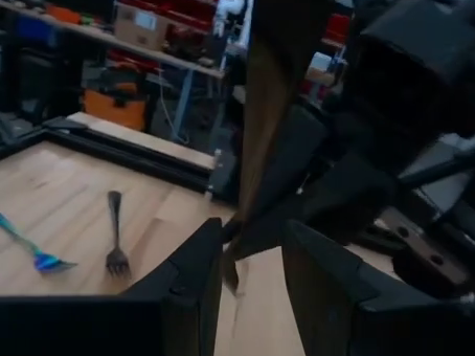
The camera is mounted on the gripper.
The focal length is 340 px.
Pushing it away from the image centre, which direction does the fork located at (117, 265) go: right or left?
left
In the camera image, which side of the blue-handled utensil located at (50, 264), left or right, is the one nearer the gripper?
right
Starting at the middle of the photo, does the path to the blue-handled utensil located at (50, 264) head towards or away from the left border?
towards
